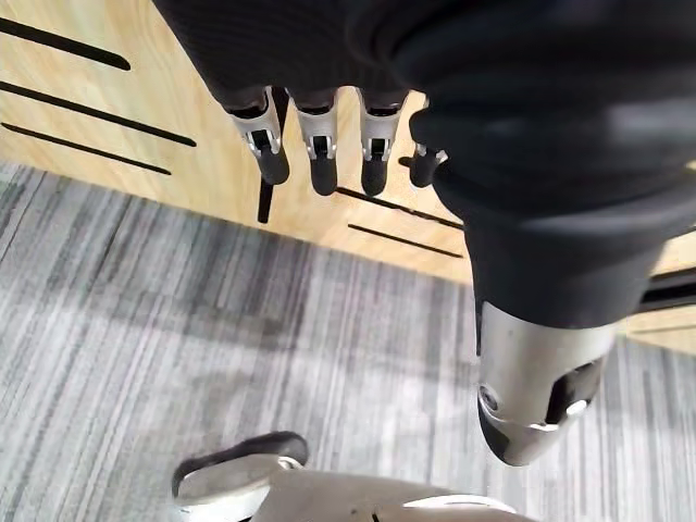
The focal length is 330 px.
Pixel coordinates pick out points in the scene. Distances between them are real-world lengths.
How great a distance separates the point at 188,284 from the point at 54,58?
371 mm

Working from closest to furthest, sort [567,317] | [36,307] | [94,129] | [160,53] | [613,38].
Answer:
[613,38]
[567,317]
[160,53]
[94,129]
[36,307]

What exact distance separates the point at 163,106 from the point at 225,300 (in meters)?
0.352

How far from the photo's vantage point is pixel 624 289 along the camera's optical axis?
0.225ft

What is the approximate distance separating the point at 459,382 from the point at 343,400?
0.267 m

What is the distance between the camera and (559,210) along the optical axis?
0.199ft

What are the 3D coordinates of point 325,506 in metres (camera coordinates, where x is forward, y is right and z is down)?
(0.232, -0.022, 0.165)

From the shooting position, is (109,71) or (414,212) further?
(414,212)

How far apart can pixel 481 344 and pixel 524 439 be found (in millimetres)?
35

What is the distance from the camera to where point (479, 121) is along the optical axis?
0.194 ft

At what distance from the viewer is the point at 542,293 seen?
0.073 metres

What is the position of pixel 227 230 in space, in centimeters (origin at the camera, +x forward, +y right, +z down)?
(66.1, -25.9, -8.3)

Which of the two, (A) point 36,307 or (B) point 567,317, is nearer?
(B) point 567,317

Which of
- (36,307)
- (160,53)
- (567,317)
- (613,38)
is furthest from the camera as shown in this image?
(36,307)

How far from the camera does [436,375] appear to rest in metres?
0.710

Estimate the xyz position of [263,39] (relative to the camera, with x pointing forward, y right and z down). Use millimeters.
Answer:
(73, -20, -51)

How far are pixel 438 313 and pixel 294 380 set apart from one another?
35.3cm

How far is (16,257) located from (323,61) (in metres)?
0.713

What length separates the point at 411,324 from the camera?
72.8 centimetres

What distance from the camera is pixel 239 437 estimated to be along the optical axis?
56.2cm

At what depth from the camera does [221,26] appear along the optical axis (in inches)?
2.79

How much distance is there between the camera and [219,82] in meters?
0.089
